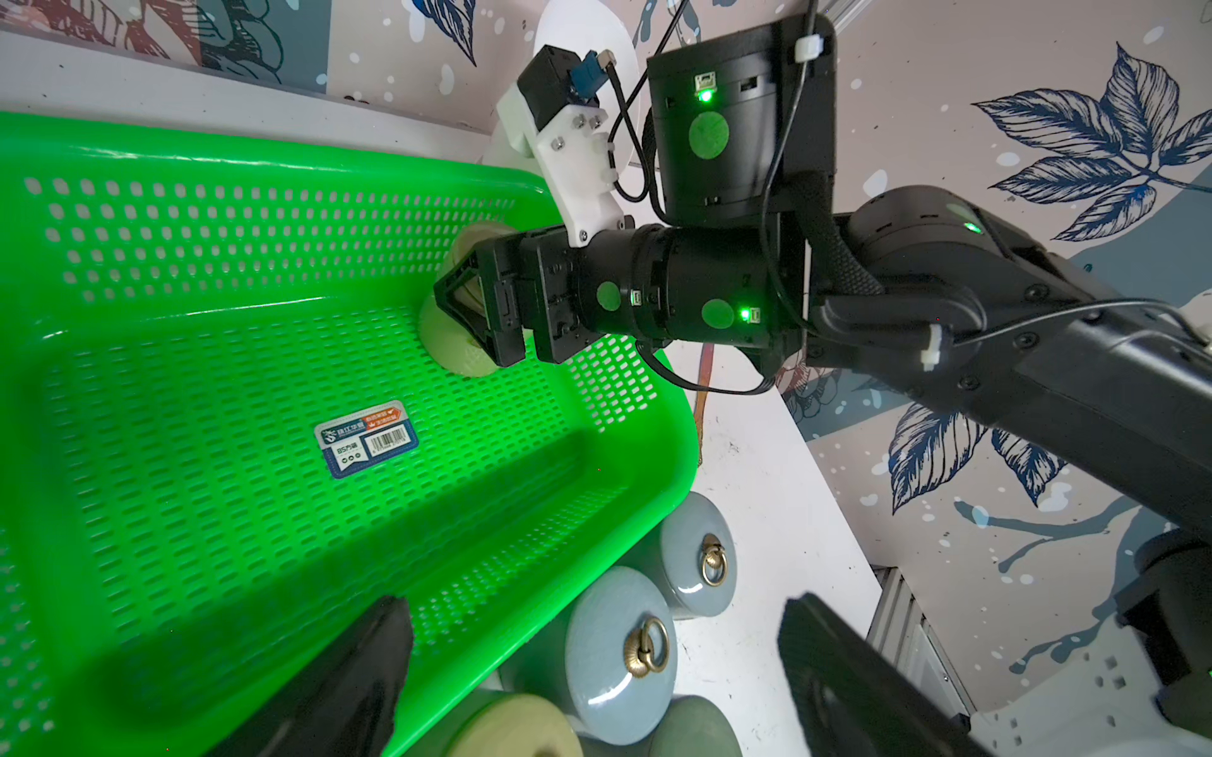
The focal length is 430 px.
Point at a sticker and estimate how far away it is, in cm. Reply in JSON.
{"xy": [372, 434], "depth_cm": 28.2}
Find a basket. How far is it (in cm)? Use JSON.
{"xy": [216, 279], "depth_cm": 24.0}
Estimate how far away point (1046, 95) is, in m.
0.483
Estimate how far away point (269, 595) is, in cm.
22.1
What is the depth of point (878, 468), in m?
0.674
